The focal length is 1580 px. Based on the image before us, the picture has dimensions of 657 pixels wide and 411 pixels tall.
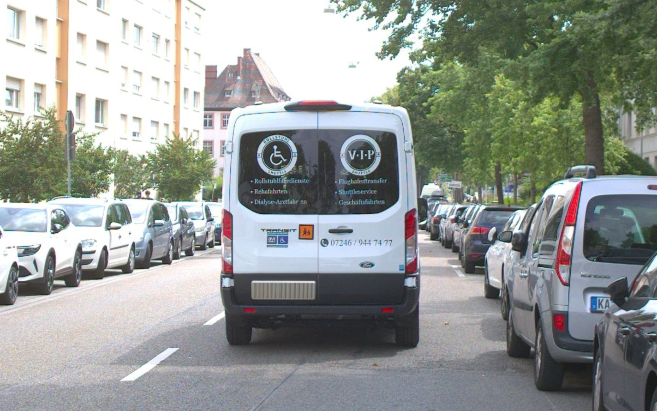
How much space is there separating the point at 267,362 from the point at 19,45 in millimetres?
48545

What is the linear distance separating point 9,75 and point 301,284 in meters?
47.1

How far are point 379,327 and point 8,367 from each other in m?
3.77

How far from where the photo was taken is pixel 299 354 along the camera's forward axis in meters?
15.4

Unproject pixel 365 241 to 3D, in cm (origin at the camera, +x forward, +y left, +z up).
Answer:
(1490, -34, -34)

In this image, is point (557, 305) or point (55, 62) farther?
point (55, 62)

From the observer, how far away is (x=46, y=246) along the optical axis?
26.6 metres

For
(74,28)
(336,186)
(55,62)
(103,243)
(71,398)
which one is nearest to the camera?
(71,398)

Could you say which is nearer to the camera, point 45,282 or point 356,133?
point 356,133

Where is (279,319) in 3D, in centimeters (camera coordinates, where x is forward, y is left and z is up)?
(1499, 46, -108)

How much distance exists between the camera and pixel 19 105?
6133cm

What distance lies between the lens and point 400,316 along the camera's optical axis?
49.0 ft

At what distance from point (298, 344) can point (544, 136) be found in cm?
5871

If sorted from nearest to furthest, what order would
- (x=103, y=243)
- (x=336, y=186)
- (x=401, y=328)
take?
(x=336, y=186)
(x=401, y=328)
(x=103, y=243)

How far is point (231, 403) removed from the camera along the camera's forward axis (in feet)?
38.1

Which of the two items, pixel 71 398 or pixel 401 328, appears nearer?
pixel 71 398

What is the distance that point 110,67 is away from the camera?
246 feet

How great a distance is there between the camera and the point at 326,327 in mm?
16127

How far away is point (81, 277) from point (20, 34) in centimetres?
3370

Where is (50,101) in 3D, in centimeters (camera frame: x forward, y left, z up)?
(6558, 1160, 430)

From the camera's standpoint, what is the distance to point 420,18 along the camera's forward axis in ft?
168

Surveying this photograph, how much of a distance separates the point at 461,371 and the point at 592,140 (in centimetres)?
4791

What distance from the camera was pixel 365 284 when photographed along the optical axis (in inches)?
588
